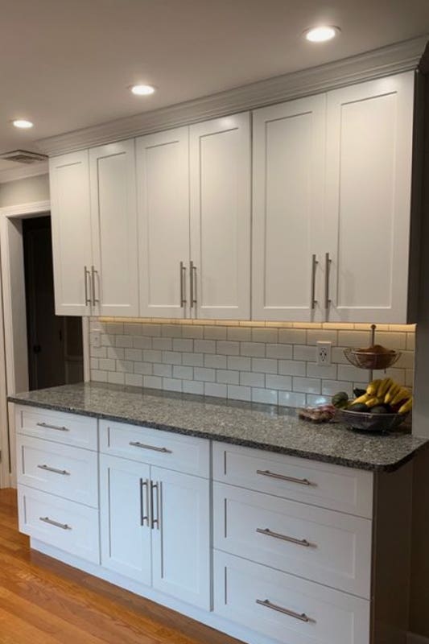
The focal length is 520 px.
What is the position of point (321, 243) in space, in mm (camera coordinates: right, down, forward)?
(457, -335, 2225)

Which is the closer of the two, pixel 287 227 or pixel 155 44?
pixel 155 44

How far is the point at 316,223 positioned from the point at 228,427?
3.17ft

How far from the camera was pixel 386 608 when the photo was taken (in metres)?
1.99

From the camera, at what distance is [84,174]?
3064mm

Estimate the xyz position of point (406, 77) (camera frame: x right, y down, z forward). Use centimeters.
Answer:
(72, -92, 196)

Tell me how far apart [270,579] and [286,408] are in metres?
0.84

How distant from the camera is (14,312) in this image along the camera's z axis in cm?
402

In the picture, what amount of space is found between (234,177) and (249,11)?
2.81 feet

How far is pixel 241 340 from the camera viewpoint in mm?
2891

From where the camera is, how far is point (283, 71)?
7.13 ft

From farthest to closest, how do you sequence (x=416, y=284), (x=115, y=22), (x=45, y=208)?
(x=45, y=208) → (x=416, y=284) → (x=115, y=22)

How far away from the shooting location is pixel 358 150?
2100 mm

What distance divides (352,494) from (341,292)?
2.64ft

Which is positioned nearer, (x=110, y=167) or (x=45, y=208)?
(x=110, y=167)

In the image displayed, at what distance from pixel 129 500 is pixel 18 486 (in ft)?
3.09

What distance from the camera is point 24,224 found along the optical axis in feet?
17.2

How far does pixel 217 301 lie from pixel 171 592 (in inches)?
54.9

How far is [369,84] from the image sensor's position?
206 cm

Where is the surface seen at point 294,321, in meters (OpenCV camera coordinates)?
(0.35, 0.00, 2.32)

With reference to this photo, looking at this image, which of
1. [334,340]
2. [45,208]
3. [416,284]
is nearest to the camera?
[416,284]

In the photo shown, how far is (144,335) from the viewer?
3.32 m

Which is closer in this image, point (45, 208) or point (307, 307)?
point (307, 307)
